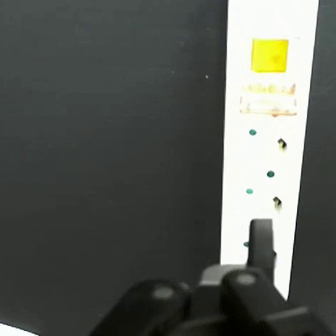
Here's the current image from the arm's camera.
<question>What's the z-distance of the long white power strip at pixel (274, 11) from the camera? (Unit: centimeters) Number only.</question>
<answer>31.5</answer>
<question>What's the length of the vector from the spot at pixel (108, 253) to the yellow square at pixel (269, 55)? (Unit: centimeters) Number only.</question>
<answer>19.5</answer>
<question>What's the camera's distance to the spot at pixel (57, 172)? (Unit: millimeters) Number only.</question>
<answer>391</answer>
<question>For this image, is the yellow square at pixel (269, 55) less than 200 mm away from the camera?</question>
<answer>no</answer>
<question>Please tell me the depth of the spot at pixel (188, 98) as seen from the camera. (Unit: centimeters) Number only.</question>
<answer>35.6</answer>
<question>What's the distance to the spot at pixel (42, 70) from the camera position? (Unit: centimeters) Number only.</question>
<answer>36.2</answer>
